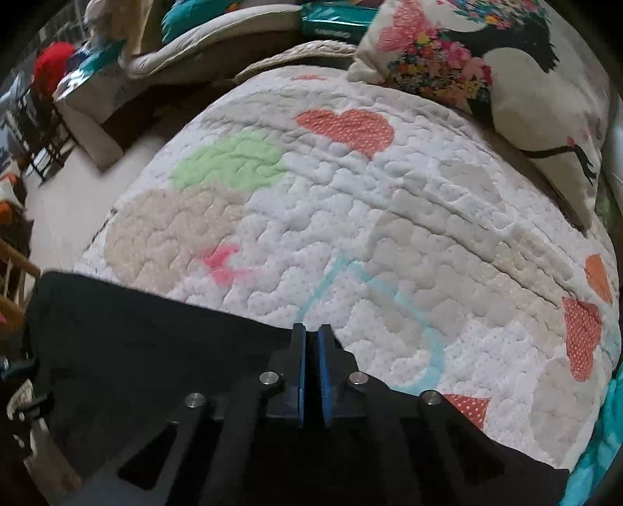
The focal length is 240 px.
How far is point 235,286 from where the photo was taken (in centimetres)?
13.9

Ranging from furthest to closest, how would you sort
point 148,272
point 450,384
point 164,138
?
point 164,138 → point 148,272 → point 450,384

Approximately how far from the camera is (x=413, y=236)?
0.501 feet

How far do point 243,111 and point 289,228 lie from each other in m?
0.17

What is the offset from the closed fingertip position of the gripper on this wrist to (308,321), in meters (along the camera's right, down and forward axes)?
(-0.001, -0.006, 0.006)

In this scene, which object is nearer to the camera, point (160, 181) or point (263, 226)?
point (263, 226)

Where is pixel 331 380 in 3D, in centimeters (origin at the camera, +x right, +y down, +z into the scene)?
(0.8, 3.9, 7.6)

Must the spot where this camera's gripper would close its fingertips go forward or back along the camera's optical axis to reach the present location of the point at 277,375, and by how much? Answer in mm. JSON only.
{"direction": "back", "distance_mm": 53}

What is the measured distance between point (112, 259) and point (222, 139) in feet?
0.48

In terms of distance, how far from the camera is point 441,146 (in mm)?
185

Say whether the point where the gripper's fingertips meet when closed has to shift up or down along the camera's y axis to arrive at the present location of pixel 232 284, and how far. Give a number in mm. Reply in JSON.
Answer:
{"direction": "up", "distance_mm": 27}

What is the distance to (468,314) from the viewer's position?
0.432 feet

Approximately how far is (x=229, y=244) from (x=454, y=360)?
0.534 ft

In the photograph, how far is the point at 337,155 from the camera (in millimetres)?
177

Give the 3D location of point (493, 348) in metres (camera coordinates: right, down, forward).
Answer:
(0.127, 0.055, 0.121)

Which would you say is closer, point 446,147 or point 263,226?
point 263,226

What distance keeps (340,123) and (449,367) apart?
218 millimetres

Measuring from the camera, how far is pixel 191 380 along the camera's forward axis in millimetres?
106

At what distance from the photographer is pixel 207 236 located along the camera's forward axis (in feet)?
0.49

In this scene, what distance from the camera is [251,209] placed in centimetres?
15.9

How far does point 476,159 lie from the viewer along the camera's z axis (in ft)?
0.59

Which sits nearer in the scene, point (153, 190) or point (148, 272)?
point (148, 272)

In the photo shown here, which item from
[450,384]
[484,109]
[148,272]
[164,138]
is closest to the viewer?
[450,384]

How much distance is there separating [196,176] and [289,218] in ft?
0.31

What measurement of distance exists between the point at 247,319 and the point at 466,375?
0.468ft

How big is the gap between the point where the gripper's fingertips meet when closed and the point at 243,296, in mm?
45

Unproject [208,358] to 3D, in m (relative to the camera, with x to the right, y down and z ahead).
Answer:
(-0.052, 0.047, 0.111)
